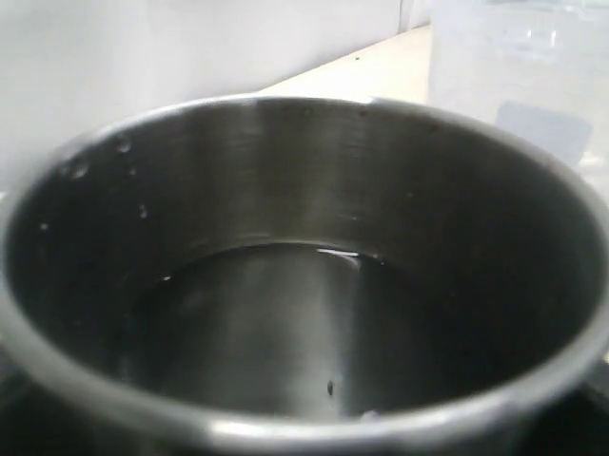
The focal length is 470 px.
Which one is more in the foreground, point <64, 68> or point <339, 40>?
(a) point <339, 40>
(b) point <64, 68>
b
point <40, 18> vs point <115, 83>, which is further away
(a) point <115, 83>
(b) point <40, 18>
a
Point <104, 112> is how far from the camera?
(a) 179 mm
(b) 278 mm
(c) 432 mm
c
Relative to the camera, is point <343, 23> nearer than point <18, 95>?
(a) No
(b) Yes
a
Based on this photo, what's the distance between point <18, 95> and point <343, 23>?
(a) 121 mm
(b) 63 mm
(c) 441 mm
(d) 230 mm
c
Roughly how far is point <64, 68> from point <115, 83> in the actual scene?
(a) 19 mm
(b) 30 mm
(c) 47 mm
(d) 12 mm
c
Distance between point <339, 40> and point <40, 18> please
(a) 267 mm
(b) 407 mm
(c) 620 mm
b
